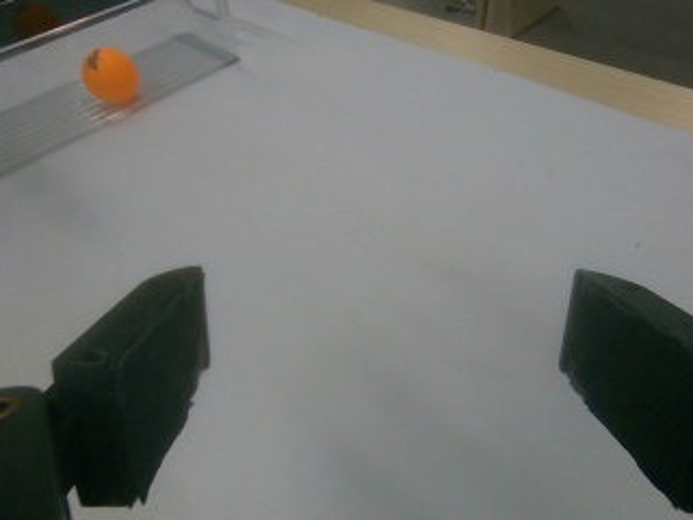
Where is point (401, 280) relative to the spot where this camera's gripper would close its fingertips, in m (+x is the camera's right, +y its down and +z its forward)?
(0.021, 0.004, 0.129)

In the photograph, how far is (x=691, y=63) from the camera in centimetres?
159.5

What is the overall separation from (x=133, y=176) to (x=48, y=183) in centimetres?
5.9

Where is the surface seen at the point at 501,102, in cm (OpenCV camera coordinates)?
(11.2, -11.4, 34.1)

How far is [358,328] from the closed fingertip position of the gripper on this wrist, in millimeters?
114

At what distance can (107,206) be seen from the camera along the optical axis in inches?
11.60

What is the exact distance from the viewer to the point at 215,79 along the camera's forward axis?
1.287 feet

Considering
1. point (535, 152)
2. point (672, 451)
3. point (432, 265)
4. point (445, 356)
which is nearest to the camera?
point (672, 451)

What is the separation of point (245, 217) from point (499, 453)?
7.22 inches

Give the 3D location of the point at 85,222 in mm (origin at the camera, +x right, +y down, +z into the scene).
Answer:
(-160, -23, 286)

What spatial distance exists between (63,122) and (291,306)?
264mm

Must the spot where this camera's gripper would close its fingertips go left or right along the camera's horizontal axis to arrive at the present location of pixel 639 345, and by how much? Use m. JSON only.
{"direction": "right", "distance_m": 0.038}

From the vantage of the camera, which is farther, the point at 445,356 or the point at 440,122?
the point at 440,122

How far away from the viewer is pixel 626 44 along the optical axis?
170.9 cm

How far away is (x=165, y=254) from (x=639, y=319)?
242 mm

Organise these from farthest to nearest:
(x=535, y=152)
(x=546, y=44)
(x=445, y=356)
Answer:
(x=546, y=44)
(x=535, y=152)
(x=445, y=356)

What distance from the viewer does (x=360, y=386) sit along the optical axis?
0.204 metres

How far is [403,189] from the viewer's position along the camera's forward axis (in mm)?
287

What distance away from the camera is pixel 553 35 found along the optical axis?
1794 mm

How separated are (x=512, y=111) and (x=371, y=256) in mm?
167

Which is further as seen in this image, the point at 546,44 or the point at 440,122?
the point at 546,44

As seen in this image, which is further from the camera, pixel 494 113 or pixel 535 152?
pixel 494 113

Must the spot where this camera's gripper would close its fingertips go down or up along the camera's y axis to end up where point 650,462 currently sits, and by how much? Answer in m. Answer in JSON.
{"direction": "down", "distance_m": 0.025}

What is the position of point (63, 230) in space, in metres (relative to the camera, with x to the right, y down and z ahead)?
(-0.172, -0.018, 0.282)

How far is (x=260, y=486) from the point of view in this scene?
0.589ft

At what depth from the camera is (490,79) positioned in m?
0.363

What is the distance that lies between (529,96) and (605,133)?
0.062 m
